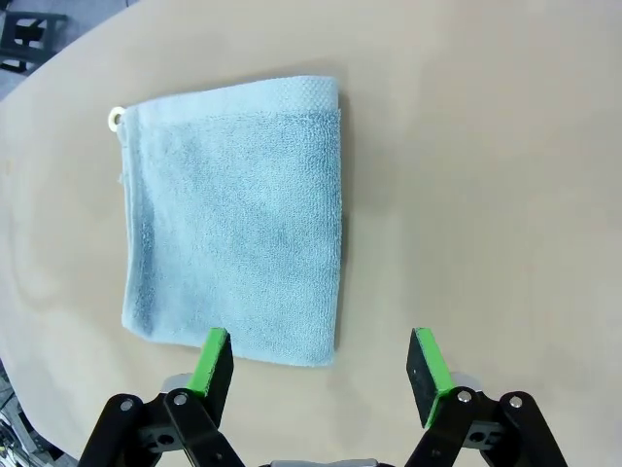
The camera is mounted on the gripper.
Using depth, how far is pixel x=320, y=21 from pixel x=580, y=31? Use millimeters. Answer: 171 millimeters
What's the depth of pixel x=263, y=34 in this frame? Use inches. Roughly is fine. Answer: 8 inches
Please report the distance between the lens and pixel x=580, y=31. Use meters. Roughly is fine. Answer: 0.14 meters
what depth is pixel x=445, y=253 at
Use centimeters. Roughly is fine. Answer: 20 centimeters
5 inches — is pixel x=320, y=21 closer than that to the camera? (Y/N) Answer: N
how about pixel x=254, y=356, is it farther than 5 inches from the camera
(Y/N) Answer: Y
